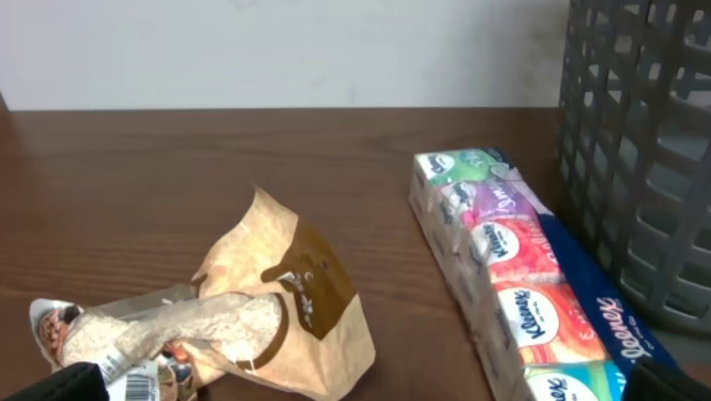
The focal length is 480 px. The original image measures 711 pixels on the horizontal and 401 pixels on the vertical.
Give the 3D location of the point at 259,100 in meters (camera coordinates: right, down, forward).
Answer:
(-0.126, -0.130, 0.621)

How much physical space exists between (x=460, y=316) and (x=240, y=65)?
0.427 metres

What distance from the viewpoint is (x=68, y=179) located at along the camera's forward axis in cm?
48.9

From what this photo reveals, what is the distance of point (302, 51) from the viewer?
1.908 feet

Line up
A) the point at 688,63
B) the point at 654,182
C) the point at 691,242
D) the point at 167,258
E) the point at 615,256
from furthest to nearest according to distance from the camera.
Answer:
the point at 167,258, the point at 615,256, the point at 654,182, the point at 691,242, the point at 688,63

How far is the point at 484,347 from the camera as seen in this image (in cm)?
27.7

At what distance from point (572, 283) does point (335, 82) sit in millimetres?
414

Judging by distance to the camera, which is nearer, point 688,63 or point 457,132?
point 688,63

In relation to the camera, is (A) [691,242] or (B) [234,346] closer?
(A) [691,242]

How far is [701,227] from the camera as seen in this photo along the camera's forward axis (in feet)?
0.729

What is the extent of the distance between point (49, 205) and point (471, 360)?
41.4cm

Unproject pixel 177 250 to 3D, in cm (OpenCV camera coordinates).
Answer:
(-14.8, 4.2, 38.5)

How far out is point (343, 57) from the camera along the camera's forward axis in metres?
0.584

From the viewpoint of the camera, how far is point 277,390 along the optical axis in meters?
0.273

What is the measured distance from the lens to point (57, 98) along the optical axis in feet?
2.082

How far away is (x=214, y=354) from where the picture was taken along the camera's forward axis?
0.270 metres

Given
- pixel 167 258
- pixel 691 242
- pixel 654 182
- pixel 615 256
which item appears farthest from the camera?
pixel 167 258

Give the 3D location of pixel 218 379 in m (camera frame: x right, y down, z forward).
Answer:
(-0.083, 0.109, 0.279)

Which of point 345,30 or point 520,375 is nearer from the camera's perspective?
point 520,375

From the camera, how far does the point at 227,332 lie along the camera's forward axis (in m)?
0.268

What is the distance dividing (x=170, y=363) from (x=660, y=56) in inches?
11.62

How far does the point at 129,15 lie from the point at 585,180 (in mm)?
533

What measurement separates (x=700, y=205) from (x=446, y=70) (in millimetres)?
400
